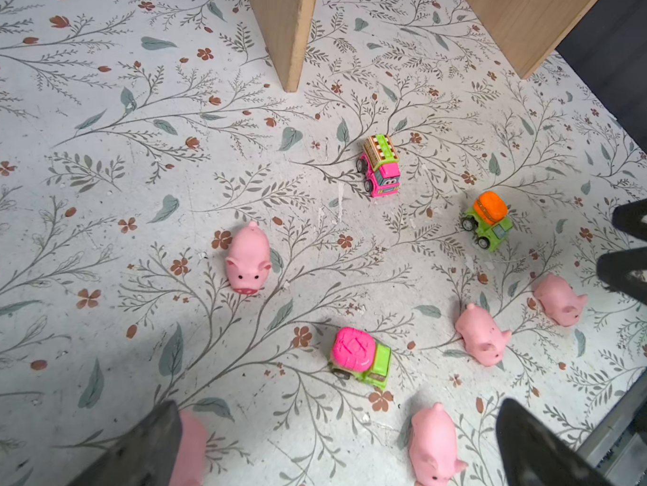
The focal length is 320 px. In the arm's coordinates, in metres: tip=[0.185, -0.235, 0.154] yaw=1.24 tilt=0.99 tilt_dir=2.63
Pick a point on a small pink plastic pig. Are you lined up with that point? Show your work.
Small pink plastic pig: pixel (433, 440)
Spot straight below the gripper: (277, 422)
Offset right in the picture ≈ 0.104 m
Offset up in the picture ≈ -0.011 m
Picture right, in the arm's axes = (cos(yaw), sin(yaw)) = (cos(1.24), sin(1.24)) = (0.325, 0.946)
Picture up, in the arm's axes = (-sin(yaw), cos(yaw)) = (-0.946, 0.325)
Move = offset right * picture right + offset up * picture up = 0.104 * (0.325, 0.946) + (-0.011) * (-0.946, 0.325) = (0.044, 0.095) m
New position = tip + move = (0.185, -0.235) + (0.044, 0.095) = (0.229, -0.140) m
Distance to move = sqrt(0.044^2 + 0.095^2) = 0.105 m
Lined up (within 0.02 m)? 0.105 >= 0.02, so no
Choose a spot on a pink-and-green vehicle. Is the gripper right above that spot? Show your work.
Pink-and-green vehicle: pixel (361, 357)
Spot straight below the gripper: (277, 422)
Offset right in the picture ≈ 0.049 m
Offset up in the picture ≈ 0.035 m
Picture right, in the arm's axes = (cos(yaw), sin(yaw)) = (cos(1.24), sin(1.24)) = (0.325, 0.946)
Picture up, in the arm's axes = (-sin(yaw), cos(yaw)) = (-0.946, 0.325)
Move = offset right * picture right + offset up * picture up = 0.049 * (0.325, 0.946) + 0.035 * (-0.946, 0.325) = (-0.017, 0.058) m
New position = tip + move = (0.185, -0.235) + (-0.017, 0.058) = (0.168, -0.177) m
Distance to move = sqrt((-0.017)^2 + 0.058^2) = 0.060 m
Lined up (within 0.02 m)? 0.060 >= 0.02, so no
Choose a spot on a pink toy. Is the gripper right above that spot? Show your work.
Pink toy: pixel (484, 339)
Spot straight below the gripper: (277, 422)
Offset right in the picture ≈ 0.161 m
Offset up in the picture ≈ 0.054 m
Picture right, in the arm's axes = (cos(yaw), sin(yaw)) = (cos(1.24), sin(1.24)) = (0.325, 0.946)
Picture up, in the arm's axes = (-sin(yaw), cos(yaw)) = (-0.946, 0.325)
Move = offset right * picture right + offset up * picture up = 0.161 * (0.325, 0.946) + 0.054 * (-0.946, 0.325) = (0.001, 0.170) m
New position = tip + move = (0.185, -0.235) + (0.001, 0.170) = (0.186, -0.065) m
Distance to move = sqrt(0.001^2 + 0.170^2) = 0.170 m
Lined up (within 0.02 m)? 0.170 >= 0.02, so no
